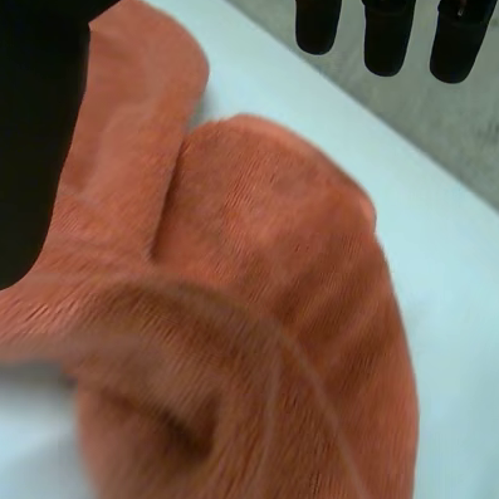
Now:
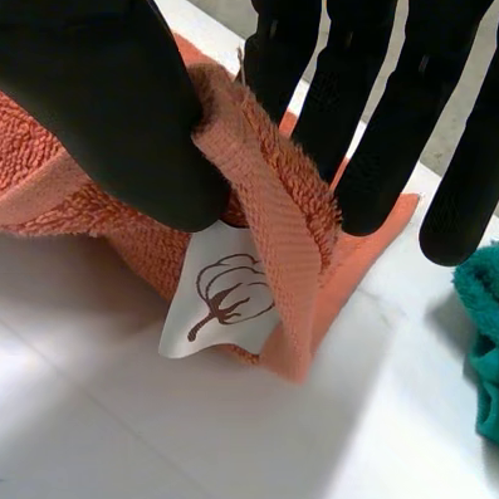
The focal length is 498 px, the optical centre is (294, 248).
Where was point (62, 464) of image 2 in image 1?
out of view
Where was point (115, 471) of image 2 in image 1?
out of view
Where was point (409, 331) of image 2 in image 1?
out of view
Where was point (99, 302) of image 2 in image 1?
out of view
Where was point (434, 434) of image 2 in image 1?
out of view
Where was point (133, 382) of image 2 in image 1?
out of view
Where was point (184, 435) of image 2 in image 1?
out of view
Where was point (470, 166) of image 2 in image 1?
out of view
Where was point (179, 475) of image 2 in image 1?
out of view
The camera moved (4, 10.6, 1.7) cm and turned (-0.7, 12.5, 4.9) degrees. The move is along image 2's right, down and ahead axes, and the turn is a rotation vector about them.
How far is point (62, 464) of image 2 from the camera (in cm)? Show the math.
In image 1: out of view, so can't triangulate
Depth by eye ≈ 12.6 cm
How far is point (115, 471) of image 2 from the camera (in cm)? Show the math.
In image 1: out of view, so can't triangulate
Depth by eye ≈ 13.1 cm
